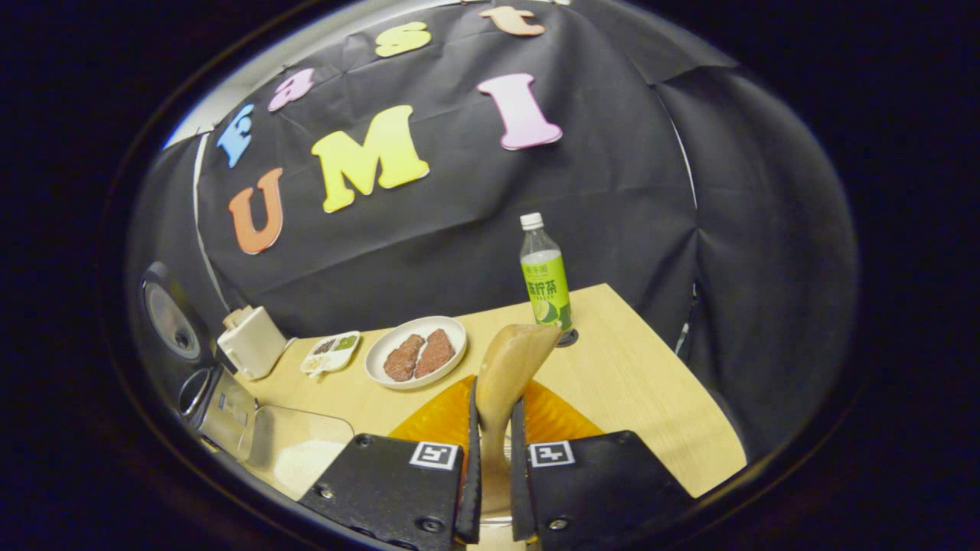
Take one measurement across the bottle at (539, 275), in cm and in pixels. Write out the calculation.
Real size ≈ 6.2 cm
Opposite edges: (524, 279), (564, 269)
Size in pixels = √((564 − 524)² + (279 − 269)²) = 41 px
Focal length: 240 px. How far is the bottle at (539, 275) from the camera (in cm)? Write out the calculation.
Distance from the camera = focal length × real size / size in pixels = 240 × 6.2 / 41 = 36.3 cm
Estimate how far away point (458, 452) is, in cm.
6.4
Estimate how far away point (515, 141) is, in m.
0.549
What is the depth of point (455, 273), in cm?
69.5
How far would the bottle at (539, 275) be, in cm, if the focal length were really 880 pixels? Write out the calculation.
Distance from the camera = focal length × real size / size in pixels = 880 × 6.2 / 41 = 133.1 cm
